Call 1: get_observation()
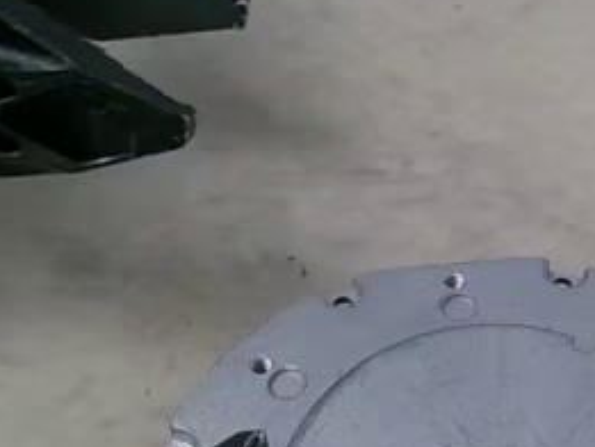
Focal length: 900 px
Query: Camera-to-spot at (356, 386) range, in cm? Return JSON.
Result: {"answer_cm": 11.1}
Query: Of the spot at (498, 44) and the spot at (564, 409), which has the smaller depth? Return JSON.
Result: {"answer": "spot at (564, 409)"}
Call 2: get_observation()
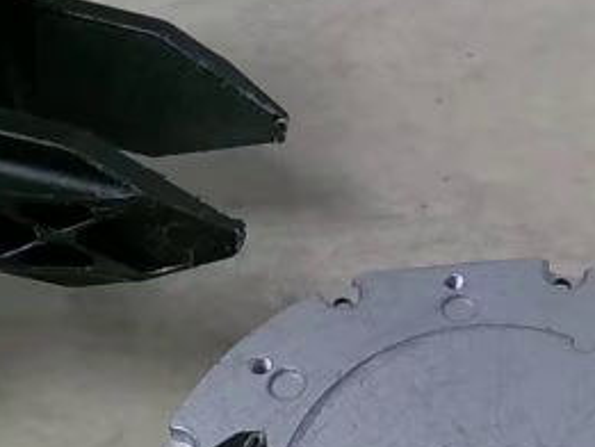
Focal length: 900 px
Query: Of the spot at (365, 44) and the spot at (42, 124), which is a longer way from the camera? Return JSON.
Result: {"answer": "spot at (365, 44)"}
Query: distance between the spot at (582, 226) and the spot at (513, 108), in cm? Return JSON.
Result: {"answer_cm": 4.1}
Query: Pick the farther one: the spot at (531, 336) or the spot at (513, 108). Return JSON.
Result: {"answer": "spot at (513, 108)"}
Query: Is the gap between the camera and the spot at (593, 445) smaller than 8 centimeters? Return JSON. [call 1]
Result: {"answer": false}
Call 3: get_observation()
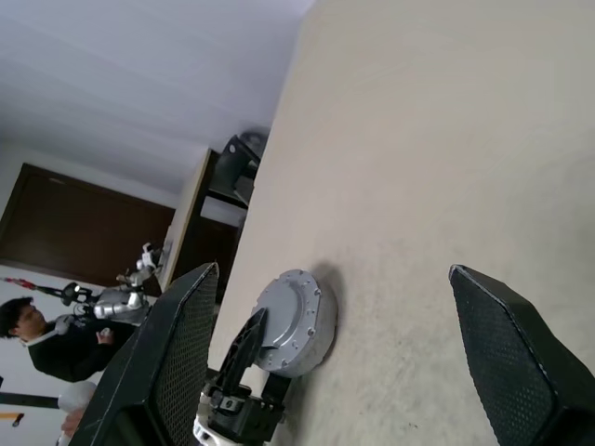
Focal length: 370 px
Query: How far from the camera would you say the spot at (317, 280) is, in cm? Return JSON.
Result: {"answer_cm": 33.2}
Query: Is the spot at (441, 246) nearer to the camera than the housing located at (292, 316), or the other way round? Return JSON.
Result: {"answer": "spot at (441, 246)"}
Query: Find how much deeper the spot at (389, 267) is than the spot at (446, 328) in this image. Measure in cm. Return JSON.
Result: {"answer_cm": 6.1}
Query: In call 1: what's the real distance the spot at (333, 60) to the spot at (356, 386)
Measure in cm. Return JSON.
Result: {"answer_cm": 10.0}
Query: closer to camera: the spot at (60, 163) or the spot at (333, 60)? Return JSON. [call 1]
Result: {"answer": "spot at (60, 163)"}
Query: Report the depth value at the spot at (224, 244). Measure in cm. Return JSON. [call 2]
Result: {"answer_cm": 13.4}
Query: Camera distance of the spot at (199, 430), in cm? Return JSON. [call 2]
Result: {"answer_cm": 11.2}
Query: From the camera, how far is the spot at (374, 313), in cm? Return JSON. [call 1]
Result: {"answer_cm": 12.0}
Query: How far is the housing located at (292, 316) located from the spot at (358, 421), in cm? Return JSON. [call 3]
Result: {"answer_cm": 9.6}
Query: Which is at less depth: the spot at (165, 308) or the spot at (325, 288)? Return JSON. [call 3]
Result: {"answer": "spot at (165, 308)"}
